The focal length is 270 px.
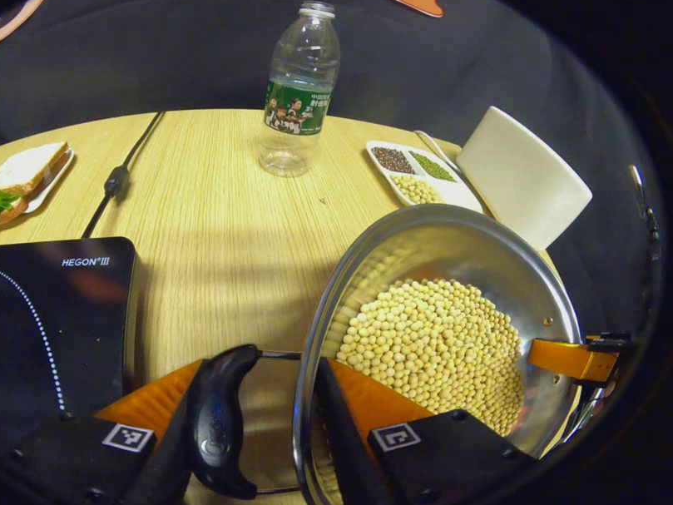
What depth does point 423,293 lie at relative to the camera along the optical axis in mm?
207

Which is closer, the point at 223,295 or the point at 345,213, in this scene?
the point at 223,295

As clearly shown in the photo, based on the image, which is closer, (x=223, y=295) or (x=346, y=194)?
(x=223, y=295)

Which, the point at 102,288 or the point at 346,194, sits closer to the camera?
the point at 102,288

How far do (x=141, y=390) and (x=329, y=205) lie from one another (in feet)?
0.761

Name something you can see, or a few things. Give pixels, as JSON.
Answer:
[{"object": "induction cooktop", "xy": [18, 325]}]

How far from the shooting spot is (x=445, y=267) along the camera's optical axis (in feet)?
0.727

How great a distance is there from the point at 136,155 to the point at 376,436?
0.351 metres

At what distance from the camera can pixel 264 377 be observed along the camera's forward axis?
0.472ft

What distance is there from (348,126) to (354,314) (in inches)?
14.77

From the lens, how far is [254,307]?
0.171 m

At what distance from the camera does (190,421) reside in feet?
0.240

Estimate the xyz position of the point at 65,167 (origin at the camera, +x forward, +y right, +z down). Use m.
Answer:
(0.168, -0.297, -0.119)

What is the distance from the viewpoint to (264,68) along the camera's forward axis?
0.320 meters

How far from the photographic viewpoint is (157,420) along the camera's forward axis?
64 mm

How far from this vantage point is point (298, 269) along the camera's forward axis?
0.666 ft

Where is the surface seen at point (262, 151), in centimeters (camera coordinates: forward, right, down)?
(25.6, -7.3, -12.2)

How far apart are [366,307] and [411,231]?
0.064m
